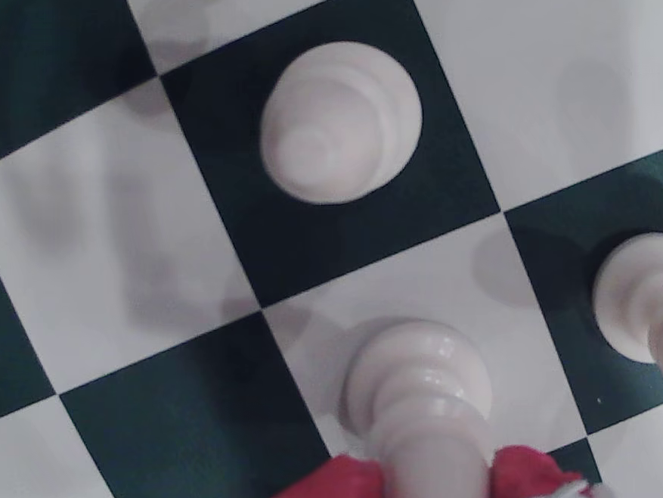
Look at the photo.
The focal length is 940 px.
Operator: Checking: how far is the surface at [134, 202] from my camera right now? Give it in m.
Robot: 0.132m.
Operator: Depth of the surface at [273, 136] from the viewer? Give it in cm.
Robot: 9.5cm.
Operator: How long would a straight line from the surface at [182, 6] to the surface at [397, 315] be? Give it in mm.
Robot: 53mm.
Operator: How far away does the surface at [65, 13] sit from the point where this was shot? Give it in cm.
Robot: 12.6cm.
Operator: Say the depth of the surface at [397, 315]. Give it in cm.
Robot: 13.2cm.
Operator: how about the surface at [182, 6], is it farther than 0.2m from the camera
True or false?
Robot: False.
